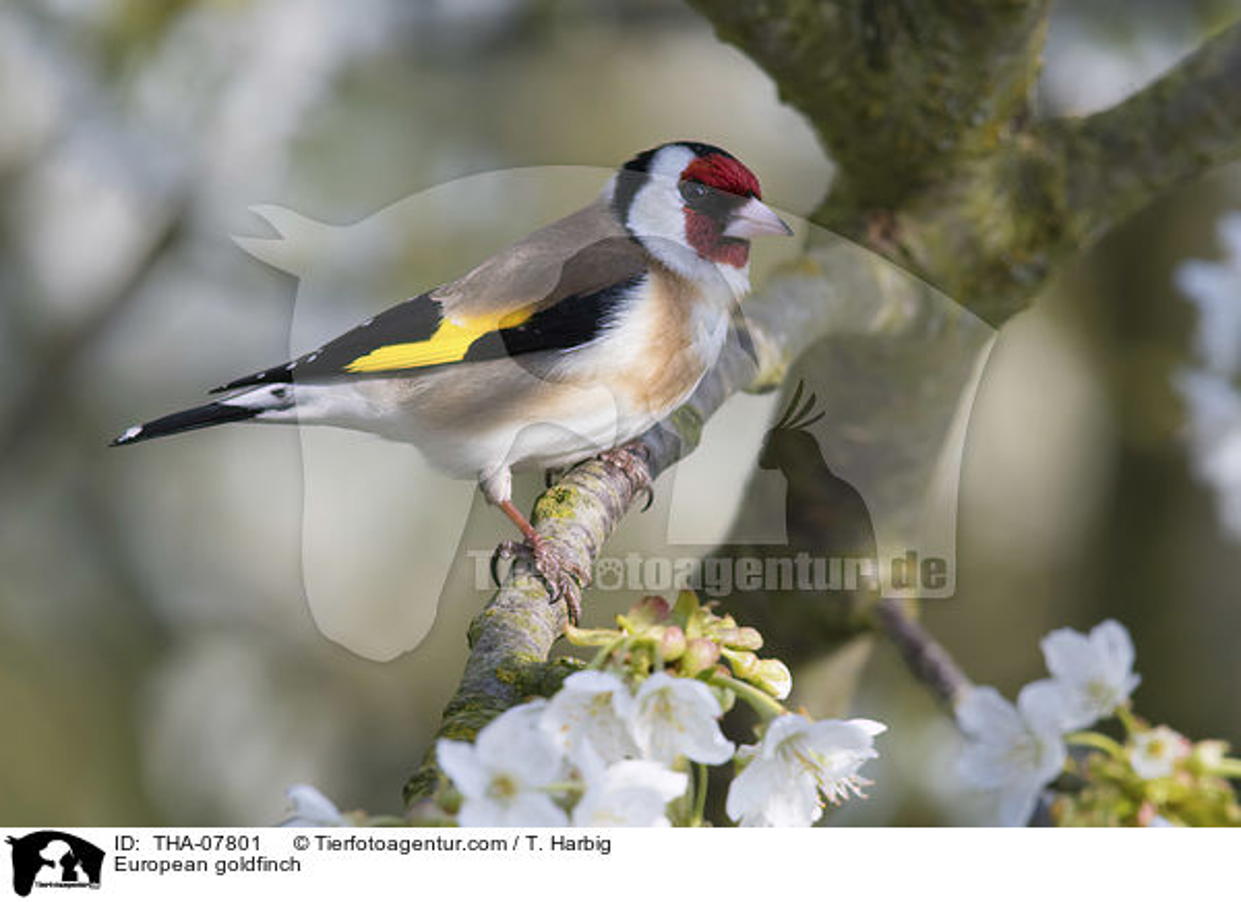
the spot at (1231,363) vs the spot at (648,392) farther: the spot at (1231,363)
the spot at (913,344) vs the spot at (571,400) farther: the spot at (913,344)
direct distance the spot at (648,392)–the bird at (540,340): 2.1 centimetres
